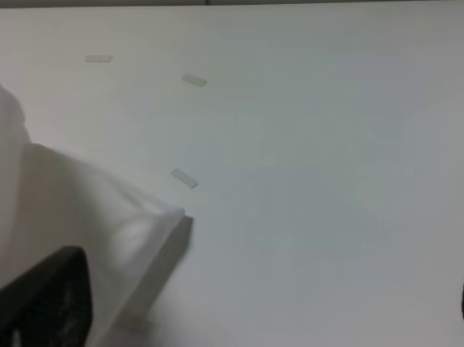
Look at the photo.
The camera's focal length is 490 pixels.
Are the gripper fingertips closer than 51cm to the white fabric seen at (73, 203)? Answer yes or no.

yes

